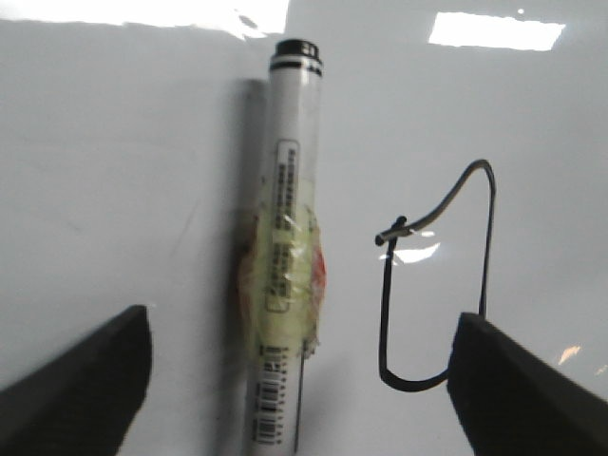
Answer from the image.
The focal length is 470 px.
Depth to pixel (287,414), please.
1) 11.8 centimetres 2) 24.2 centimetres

1) 11.8 centimetres

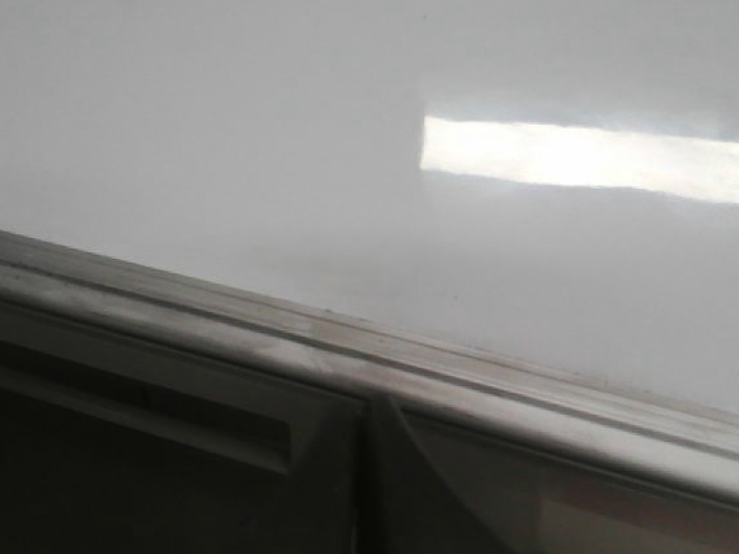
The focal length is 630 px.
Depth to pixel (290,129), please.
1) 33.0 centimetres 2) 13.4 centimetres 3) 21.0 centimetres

3) 21.0 centimetres

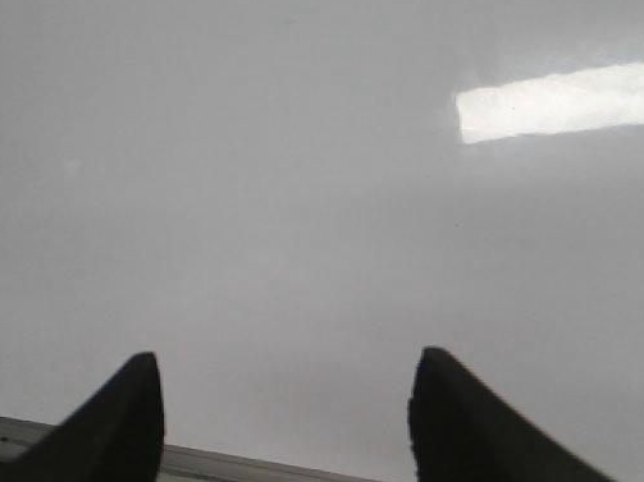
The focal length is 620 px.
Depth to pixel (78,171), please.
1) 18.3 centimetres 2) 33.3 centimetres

2) 33.3 centimetres

